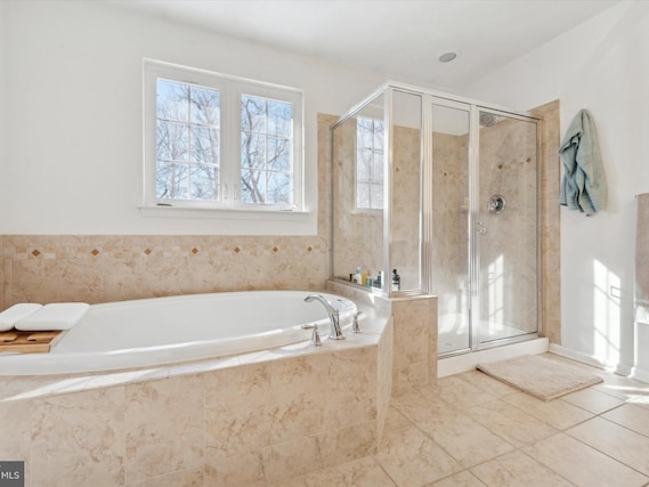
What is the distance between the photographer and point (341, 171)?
258 cm

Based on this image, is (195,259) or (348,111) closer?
(195,259)

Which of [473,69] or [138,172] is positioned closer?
[138,172]

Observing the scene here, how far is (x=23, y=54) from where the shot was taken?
1.76 m

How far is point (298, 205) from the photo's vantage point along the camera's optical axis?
2.57 meters

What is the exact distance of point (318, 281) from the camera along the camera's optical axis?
2.64 meters

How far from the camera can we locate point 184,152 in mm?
2204

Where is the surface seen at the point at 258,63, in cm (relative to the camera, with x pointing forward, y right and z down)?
(242, -54, -146)

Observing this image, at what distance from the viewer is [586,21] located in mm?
2374

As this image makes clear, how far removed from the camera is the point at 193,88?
225cm

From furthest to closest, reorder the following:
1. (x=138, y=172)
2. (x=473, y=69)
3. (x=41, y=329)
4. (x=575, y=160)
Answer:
(x=473, y=69), (x=575, y=160), (x=138, y=172), (x=41, y=329)

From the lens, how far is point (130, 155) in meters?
2.02

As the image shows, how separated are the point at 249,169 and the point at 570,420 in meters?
2.55

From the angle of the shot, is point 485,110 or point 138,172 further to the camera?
point 485,110

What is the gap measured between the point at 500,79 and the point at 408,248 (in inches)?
85.5

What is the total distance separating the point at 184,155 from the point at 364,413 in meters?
2.05

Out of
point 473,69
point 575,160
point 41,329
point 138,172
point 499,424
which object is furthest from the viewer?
point 473,69

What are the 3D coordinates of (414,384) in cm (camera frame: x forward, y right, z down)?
(193, 56, 89)

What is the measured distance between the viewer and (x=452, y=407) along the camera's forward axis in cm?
175

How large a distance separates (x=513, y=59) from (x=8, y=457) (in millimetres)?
4070

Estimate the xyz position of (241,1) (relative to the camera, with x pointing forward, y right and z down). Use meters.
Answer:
(1.98, -0.56, -1.60)

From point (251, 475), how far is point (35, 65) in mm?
2576

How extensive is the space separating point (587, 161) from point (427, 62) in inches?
60.4
